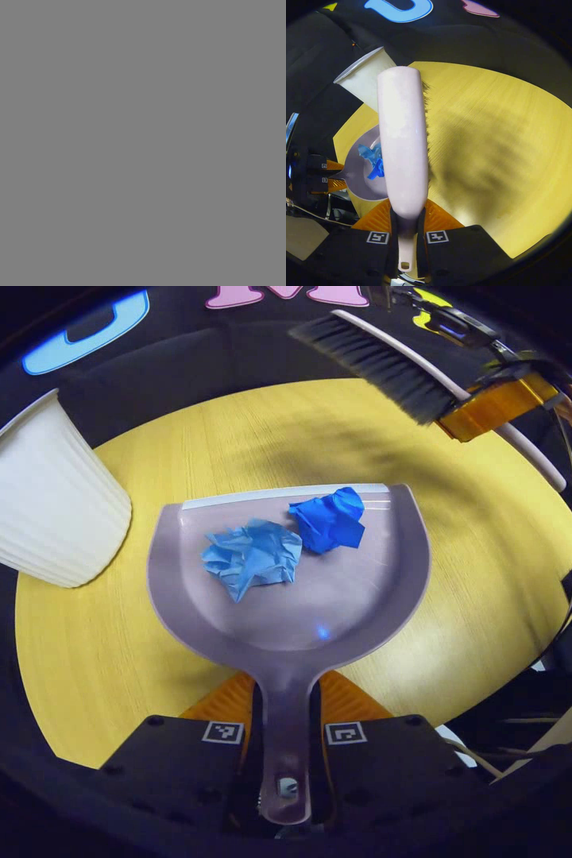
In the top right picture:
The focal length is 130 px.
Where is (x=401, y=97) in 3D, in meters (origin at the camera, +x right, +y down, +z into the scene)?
(-0.019, -0.038, 0.087)

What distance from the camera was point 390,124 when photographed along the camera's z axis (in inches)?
3.47

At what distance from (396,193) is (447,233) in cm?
5.5

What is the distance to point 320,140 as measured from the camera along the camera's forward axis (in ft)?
2.84

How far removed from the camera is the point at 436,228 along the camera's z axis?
0.257 feet

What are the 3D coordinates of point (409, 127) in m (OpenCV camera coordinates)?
(-0.014, -0.013, 0.090)

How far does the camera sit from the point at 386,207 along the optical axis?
104 mm

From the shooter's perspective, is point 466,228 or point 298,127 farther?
point 298,127

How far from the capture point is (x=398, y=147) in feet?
0.29

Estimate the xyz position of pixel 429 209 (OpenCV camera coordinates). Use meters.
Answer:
(0.003, 0.072, 0.108)

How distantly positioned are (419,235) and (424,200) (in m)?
0.04

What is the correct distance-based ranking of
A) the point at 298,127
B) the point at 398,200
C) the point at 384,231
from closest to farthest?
1. the point at 384,231
2. the point at 398,200
3. the point at 298,127

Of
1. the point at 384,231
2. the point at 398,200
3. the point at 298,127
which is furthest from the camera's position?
the point at 298,127

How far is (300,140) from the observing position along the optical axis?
2.383ft

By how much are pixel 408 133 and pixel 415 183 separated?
0.144 ft

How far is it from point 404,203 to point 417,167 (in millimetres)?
37

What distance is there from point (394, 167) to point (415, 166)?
0.02 meters

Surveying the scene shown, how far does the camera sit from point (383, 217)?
0.285 feet

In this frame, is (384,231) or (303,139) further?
(303,139)

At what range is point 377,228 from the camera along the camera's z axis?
7.0 cm

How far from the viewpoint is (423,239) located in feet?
0.20

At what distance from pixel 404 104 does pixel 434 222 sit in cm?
10.9

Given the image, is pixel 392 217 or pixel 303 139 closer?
pixel 392 217
